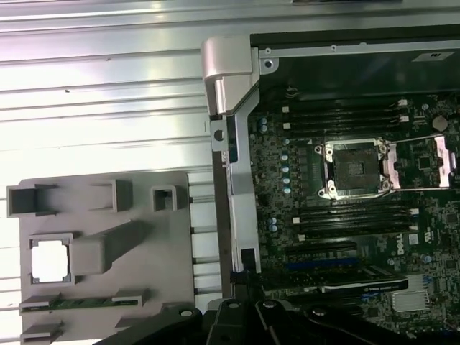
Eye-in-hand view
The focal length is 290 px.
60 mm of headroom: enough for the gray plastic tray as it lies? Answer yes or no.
no
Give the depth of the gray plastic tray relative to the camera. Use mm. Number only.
315
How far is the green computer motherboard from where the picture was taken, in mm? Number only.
355
